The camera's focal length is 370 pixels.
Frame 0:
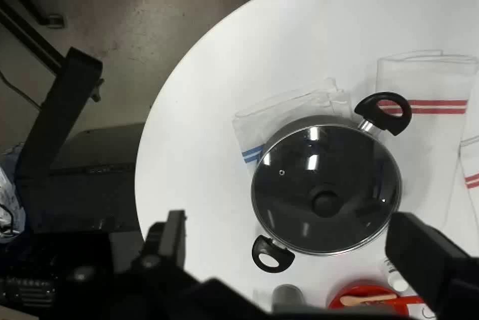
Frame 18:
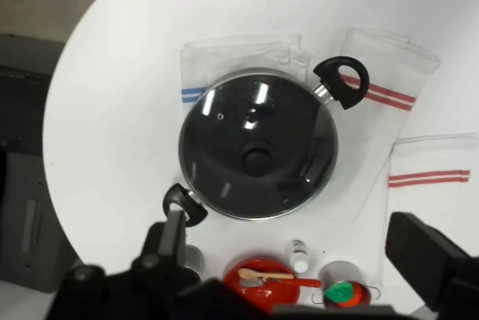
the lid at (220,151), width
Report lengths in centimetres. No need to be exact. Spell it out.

Twenty-four centimetres.

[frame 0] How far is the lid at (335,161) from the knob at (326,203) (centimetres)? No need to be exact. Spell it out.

Eight centimetres.

